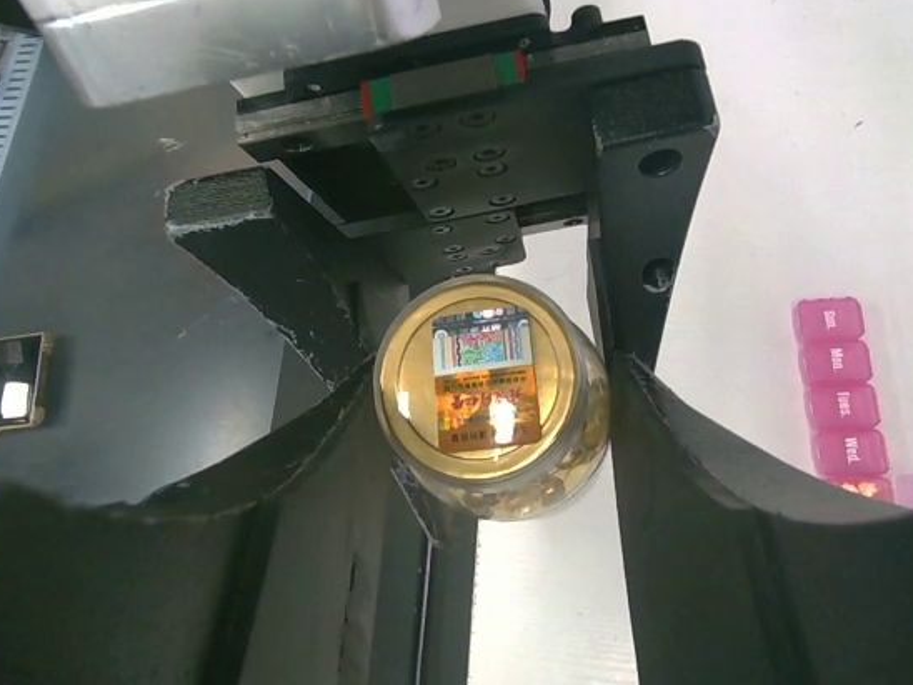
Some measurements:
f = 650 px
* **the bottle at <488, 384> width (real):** 6 centimetres
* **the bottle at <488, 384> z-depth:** 13 centimetres
